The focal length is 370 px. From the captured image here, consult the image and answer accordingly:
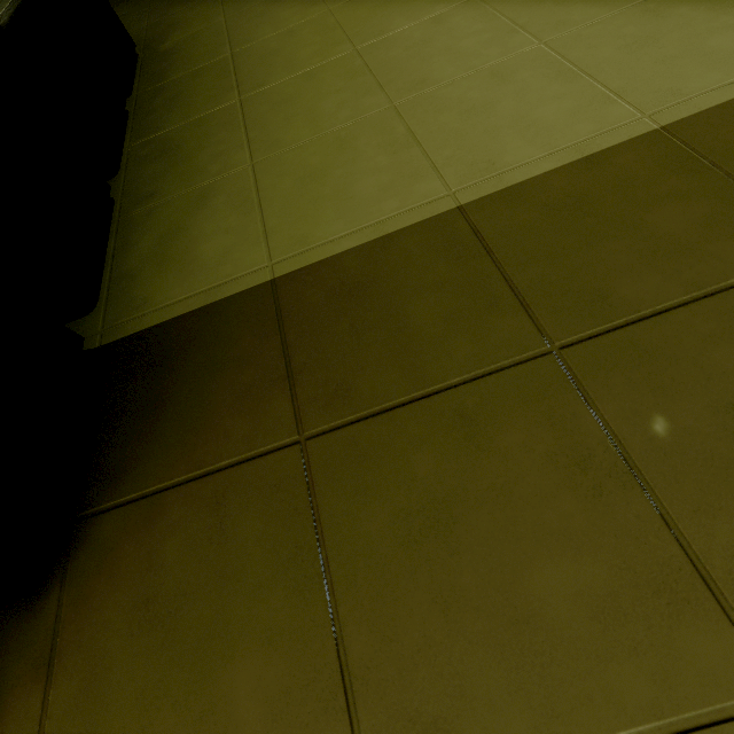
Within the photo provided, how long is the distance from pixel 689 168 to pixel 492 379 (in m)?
0.66

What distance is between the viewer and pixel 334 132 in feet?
3.93

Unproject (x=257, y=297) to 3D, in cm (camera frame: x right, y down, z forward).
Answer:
(-27, -17, 92)

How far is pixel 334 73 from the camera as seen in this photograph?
1.39 m

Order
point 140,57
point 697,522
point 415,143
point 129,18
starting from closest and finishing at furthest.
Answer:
point 697,522 < point 415,143 < point 140,57 < point 129,18

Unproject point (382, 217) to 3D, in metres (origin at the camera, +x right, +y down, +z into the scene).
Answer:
(0.04, -0.39, 0.95)

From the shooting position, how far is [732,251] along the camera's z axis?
0.68m

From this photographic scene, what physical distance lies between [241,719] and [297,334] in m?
0.66

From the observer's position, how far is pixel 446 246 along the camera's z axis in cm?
85

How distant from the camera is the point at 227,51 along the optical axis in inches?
69.4

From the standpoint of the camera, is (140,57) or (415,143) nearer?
(415,143)

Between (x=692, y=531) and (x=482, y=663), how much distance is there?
0.34 meters

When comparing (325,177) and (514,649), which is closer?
(514,649)

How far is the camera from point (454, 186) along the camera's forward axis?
0.94 meters

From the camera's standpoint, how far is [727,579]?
0.47 meters

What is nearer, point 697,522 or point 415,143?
point 697,522

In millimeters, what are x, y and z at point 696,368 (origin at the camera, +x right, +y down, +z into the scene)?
(540, 3, 601)

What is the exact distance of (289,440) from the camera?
2.34ft

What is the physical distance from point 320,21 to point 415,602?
2242 mm

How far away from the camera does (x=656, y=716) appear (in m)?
0.43

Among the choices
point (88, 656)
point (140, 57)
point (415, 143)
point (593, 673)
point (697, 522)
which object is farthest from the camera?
point (140, 57)

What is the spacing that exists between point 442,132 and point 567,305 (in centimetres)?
68

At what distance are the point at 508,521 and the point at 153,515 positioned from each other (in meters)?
0.65
